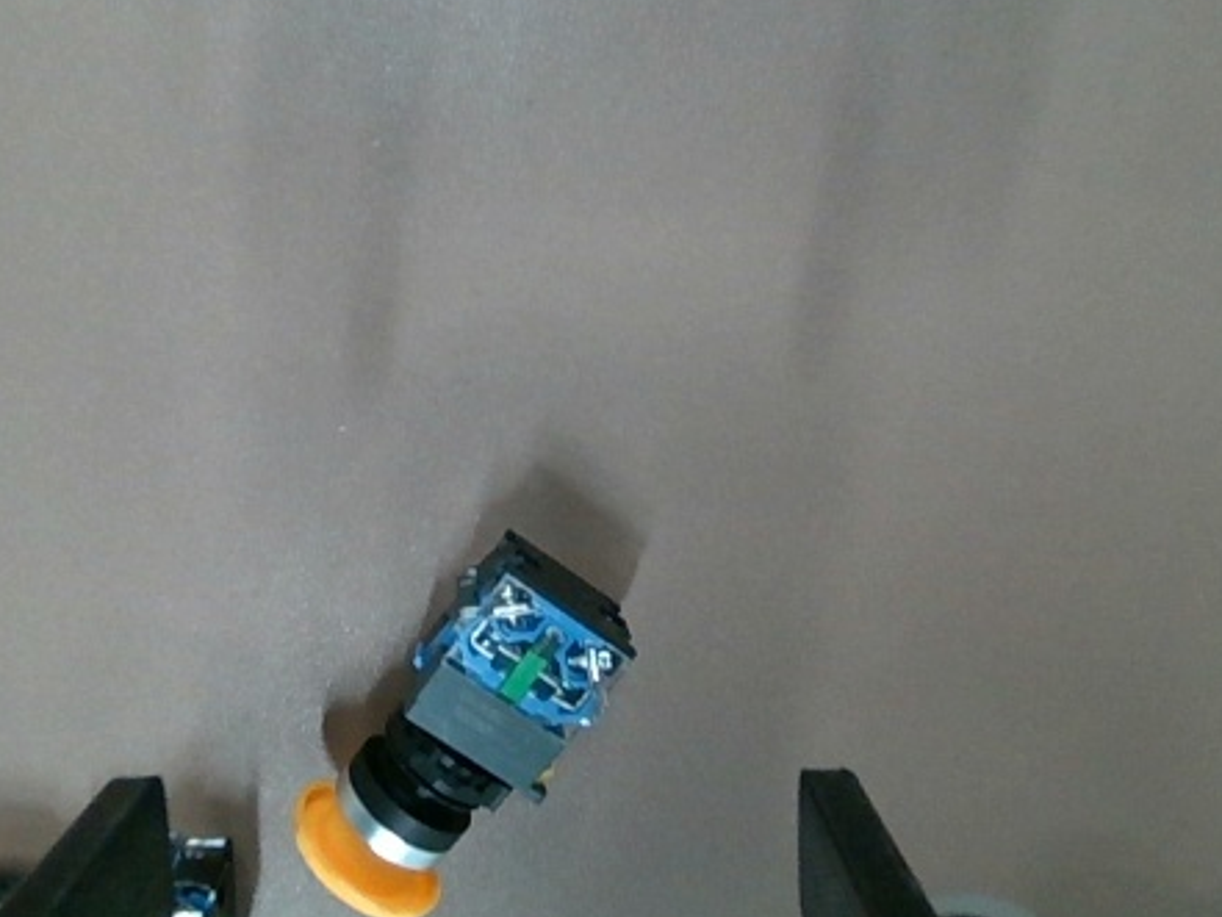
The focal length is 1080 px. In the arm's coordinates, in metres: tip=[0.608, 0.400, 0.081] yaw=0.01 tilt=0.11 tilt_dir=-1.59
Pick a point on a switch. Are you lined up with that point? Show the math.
Switch: at (480, 716)
Going straight down, the gripper lands at: (499, 635)
Gap right in the picture ≈ -0.004 m
Gap up in the picture ≈ -0.017 m
Picture right, in the arm's axes = (cos(yaw), sin(yaw)) = (cos(0.01), sin(0.01)) = (1.000, 0.010)
Picture up, in the arm's axes = (-sin(yaw), cos(yaw)) = (-0.010, 1.000)
Move = gap right × picture right + gap up × picture up = -0.004 × (1.000, 0.010) + (-0.017) × (-0.010, 1.000) = (-0.004, -0.017) m
Goal = tip + move = (0.608, 0.400) + (-0.004, -0.017) = (0.604, 0.383) m
Distance to move = √((-0.004)² + (-0.017)²) = 0.017 m
Lined up (within 0.02 m)? 0.017 < 0.02, so yes
